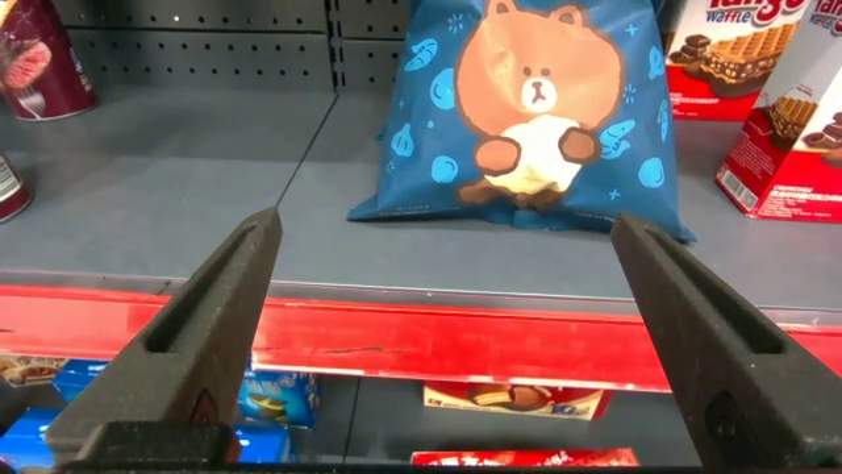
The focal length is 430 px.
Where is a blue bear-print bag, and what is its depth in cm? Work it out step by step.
Position in the image: (530, 144)
Edge pixels: (392, 103), (671, 120)
Apparent span = √((671 − 392)² + (120 − 103)²) = 280 px
True span ≈ 16.3 cm
Depth = focal length × true span ÷ apparent span = 430 × 16.3 ÷ 280 = 25.0 cm
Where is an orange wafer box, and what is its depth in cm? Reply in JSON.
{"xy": [779, 177], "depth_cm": 27.1}
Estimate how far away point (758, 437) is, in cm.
6.8
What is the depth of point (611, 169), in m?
0.234
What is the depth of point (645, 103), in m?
0.232
